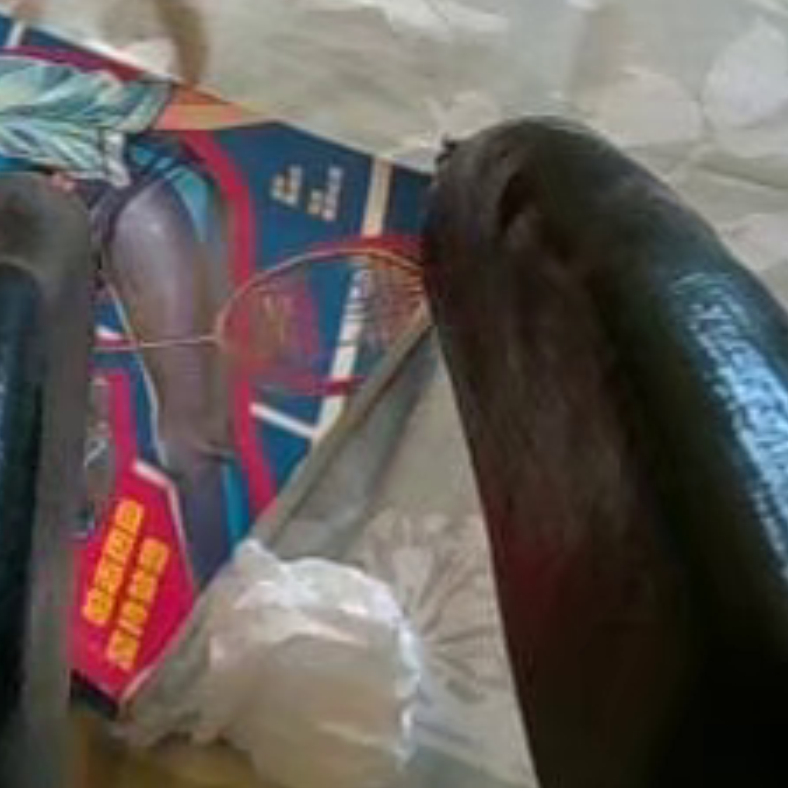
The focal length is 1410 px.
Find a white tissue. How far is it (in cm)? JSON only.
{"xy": [313, 646], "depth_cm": 28.9}
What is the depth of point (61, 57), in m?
0.390
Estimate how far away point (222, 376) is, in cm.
32.1
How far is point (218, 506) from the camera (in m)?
0.302
